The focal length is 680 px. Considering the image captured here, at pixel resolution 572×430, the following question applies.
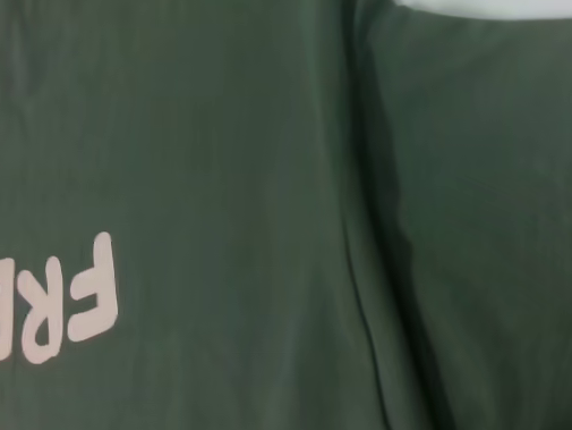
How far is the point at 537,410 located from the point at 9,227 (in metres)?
0.285

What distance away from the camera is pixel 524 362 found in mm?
200

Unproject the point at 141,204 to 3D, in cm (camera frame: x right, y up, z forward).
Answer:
(-6.6, 0.5, 31.3)

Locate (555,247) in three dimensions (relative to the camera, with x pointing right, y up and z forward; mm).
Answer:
(79, -10, 201)

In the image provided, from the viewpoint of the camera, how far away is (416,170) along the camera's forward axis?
0.230 meters

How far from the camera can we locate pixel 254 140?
0.279 metres

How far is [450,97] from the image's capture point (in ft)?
0.754

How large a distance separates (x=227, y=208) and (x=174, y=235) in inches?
1.20

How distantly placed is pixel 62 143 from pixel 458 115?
0.215 m

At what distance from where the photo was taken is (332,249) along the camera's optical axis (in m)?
0.242

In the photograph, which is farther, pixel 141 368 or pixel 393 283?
pixel 141 368

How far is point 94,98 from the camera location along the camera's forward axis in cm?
34.8

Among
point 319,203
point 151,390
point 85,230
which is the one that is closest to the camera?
point 319,203

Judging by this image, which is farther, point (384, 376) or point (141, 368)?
point (141, 368)

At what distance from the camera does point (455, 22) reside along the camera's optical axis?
0.771 feet

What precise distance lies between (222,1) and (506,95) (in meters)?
0.143

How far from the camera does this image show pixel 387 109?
0.241m

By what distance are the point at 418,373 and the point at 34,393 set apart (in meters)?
0.203

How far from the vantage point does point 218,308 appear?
0.274 metres

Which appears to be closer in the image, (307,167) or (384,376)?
(384,376)

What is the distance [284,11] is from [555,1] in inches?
4.28

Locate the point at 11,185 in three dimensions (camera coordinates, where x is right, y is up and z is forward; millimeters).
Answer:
(-148, 16, 378)

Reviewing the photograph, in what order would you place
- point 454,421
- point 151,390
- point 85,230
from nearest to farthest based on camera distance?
point 454,421 < point 151,390 < point 85,230
